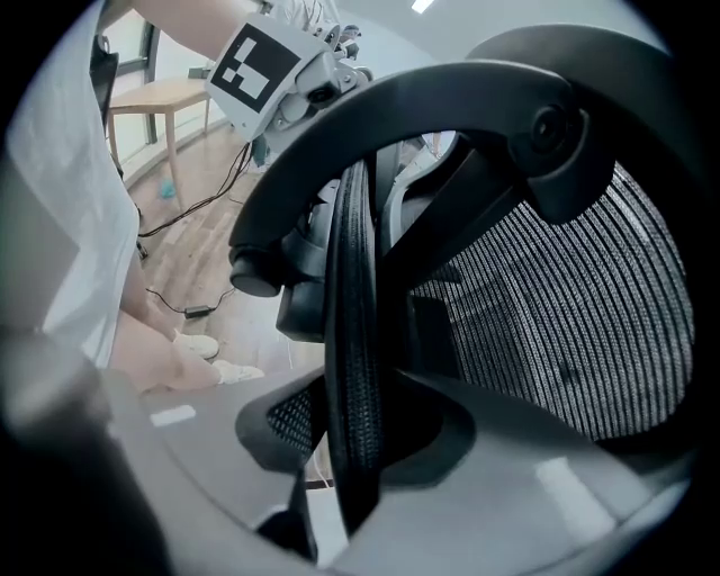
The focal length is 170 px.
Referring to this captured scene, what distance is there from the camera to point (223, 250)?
2.928ft

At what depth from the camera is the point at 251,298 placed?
874mm

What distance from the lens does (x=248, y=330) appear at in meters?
0.80

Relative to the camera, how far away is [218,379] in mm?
614

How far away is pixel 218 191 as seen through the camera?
102.9cm

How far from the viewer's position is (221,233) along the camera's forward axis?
3.030 ft

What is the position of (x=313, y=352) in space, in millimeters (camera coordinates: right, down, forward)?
(-277, 392, 921)

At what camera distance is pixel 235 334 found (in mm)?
752

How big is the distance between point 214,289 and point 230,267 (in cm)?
16.9

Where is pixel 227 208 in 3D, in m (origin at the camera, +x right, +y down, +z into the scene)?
(-1.001, -0.571, 1.018)

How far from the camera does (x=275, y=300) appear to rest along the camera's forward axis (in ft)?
3.08

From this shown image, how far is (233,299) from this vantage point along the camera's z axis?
817 millimetres

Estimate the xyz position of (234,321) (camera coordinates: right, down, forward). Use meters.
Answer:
(-0.678, 0.195, 0.776)
